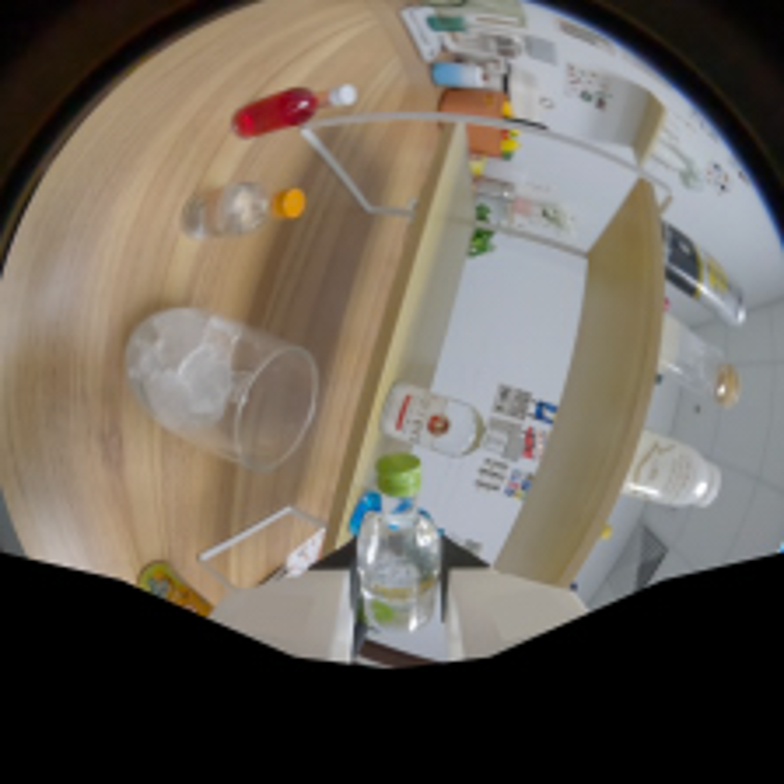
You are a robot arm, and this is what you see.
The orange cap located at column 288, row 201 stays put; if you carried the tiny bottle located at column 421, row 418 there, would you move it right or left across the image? Left
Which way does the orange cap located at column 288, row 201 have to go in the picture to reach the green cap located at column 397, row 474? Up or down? Down
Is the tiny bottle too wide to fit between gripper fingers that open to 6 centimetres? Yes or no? No
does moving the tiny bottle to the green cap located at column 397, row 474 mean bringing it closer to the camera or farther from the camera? Closer
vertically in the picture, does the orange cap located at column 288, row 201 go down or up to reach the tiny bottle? Down
